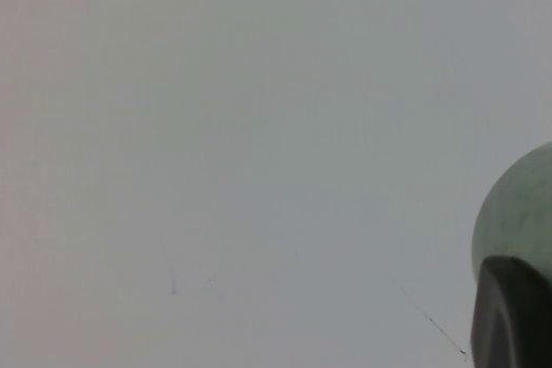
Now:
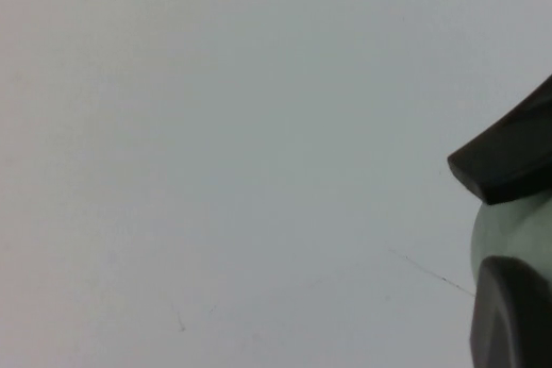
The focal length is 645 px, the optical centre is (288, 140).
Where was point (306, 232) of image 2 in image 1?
[318, 234]
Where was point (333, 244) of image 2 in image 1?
[339, 253]
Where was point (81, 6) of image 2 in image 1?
out of view
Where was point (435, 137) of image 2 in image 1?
[465, 179]
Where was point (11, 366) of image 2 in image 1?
[6, 281]
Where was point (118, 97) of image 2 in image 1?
[180, 53]
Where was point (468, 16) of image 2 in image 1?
[530, 72]
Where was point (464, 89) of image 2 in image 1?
[506, 141]
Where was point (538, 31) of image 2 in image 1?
out of view
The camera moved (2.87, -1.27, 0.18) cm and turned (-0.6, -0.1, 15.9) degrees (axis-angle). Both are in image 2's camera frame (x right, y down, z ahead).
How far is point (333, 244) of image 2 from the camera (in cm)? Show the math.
Match in image 1: (339, 253)
Lens distortion: small
Without the rotation = (339, 253) rotated by (0.6, 0.1, -15.9) degrees = (368, 228)
Parallax in x = 368 - 333 = 35 px
Pixels from centre = 368 - 288 = 80 px
Depth = (focal length * move right - pixels from centre * move ahead) / parallax = (645 * 2.87 - 80 * 0.18) / 35 = (1851.15 - 14.4) / 35 = 1836.75 / 35 = 52.5 cm
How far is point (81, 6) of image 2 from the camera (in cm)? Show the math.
Match in image 1: out of view, so can't triangulate
Estimated depth ~ 44.0 cm
